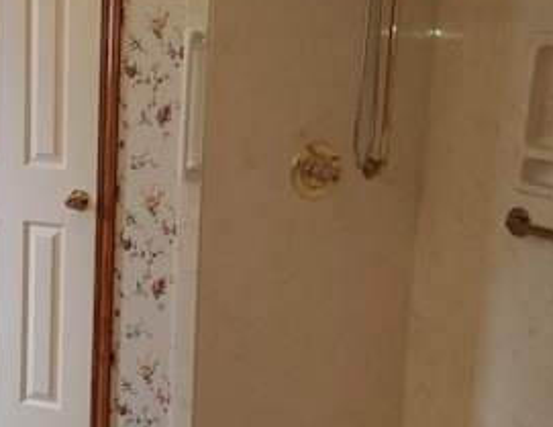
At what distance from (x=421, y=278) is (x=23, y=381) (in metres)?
1.31

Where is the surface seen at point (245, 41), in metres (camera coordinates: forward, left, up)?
(2.92, 0.09, 0.49)

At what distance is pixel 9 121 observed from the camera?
3046 mm

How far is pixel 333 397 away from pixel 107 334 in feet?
2.47

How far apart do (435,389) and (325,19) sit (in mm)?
1208

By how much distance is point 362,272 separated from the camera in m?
3.25

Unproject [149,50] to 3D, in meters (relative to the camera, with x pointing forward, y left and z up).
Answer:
(2.93, 0.37, 0.47)

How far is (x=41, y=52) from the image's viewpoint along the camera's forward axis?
2993 millimetres

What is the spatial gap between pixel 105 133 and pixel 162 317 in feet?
1.89

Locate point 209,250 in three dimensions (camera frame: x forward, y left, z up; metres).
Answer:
(2.98, 0.20, -0.11)

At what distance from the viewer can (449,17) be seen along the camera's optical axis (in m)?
3.16

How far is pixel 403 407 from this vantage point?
135 inches

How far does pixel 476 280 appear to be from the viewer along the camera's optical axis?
312 centimetres

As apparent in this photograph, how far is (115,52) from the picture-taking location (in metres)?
2.94

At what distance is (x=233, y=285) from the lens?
3.03 meters

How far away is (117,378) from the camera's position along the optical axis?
308cm

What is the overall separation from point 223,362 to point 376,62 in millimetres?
1010

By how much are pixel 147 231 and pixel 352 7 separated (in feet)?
2.95
